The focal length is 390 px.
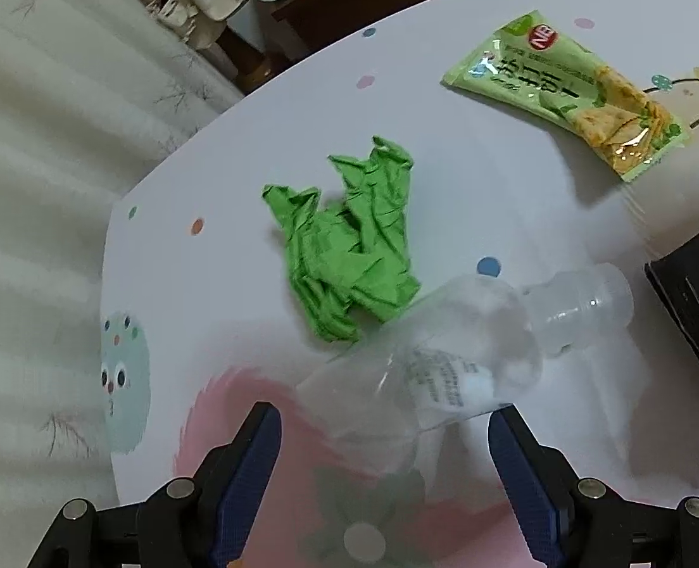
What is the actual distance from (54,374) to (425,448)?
33.5cm

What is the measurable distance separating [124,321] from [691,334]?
1.229 ft

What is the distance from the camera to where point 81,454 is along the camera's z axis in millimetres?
268

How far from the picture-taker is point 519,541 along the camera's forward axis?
0.413ft

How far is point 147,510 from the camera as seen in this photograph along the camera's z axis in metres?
0.06

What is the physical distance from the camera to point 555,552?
55mm

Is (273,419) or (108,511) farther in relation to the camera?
(273,419)

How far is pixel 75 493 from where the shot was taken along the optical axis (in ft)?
0.88

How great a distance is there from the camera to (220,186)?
276 millimetres

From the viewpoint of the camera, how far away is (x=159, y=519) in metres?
0.06

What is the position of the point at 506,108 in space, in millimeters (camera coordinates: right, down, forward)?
(83, -97, 185)

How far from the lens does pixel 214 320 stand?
239 millimetres

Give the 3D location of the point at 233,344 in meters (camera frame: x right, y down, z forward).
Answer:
(-0.069, 0.035, 0.225)

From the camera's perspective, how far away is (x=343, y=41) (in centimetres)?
26.7

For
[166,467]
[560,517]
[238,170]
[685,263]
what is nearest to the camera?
[560,517]

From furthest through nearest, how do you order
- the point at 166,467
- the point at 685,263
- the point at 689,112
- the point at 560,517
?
the point at 166,467
the point at 689,112
the point at 685,263
the point at 560,517

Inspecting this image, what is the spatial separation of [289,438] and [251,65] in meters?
1.13

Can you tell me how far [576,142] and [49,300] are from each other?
1.395 ft

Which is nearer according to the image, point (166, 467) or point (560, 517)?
point (560, 517)

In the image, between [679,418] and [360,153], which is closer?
[679,418]

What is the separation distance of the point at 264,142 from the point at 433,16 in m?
0.16

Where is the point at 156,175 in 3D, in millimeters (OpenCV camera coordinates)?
(-188, -108, 338)

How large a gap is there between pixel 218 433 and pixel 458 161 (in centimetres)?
20.5
